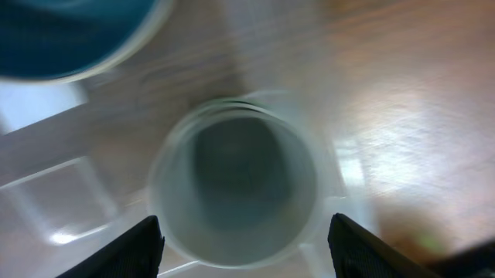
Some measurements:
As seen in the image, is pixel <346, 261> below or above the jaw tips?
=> Below
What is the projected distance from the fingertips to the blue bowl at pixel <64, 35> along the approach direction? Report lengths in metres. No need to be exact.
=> 0.13m
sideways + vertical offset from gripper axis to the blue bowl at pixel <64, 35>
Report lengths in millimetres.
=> Left by 139mm, up by 60mm
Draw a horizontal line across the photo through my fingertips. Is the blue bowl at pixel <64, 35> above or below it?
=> Above
